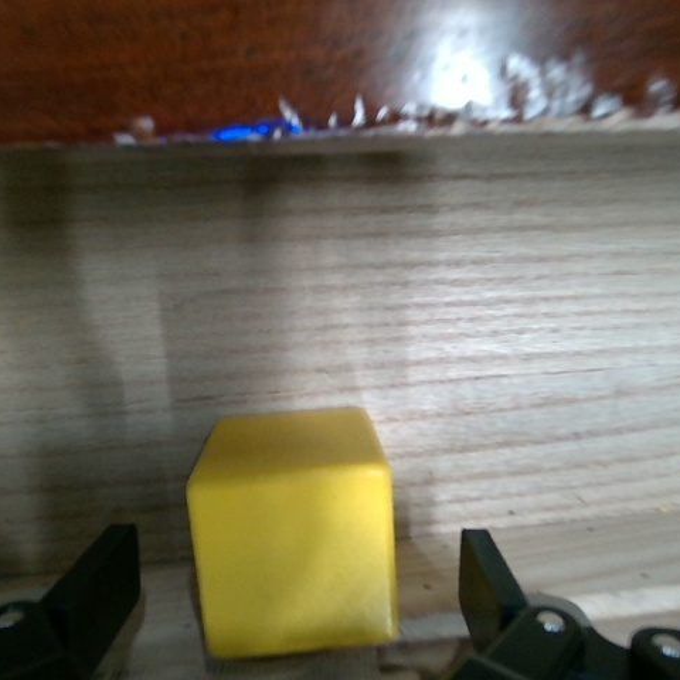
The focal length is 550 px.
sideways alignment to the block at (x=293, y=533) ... 0.1 centimeters left
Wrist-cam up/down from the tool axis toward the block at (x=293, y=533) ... up
